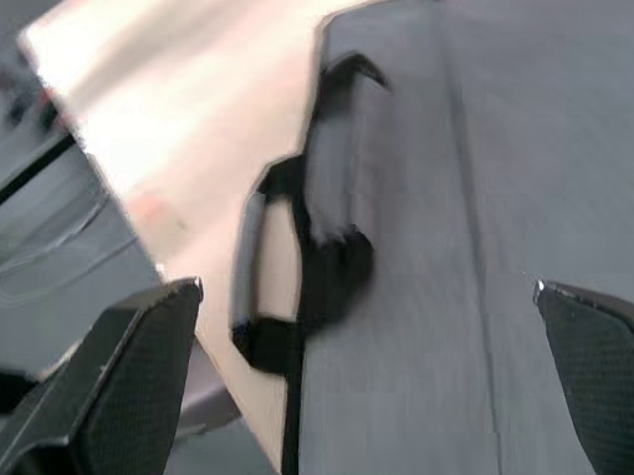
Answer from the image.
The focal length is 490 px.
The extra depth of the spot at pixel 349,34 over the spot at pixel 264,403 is 12 cm.
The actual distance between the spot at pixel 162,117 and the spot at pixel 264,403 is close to 29 cm.
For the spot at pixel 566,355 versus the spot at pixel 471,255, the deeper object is the spot at pixel 471,255.
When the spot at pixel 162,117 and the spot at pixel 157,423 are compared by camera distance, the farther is the spot at pixel 162,117.
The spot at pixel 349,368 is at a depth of 23 cm.
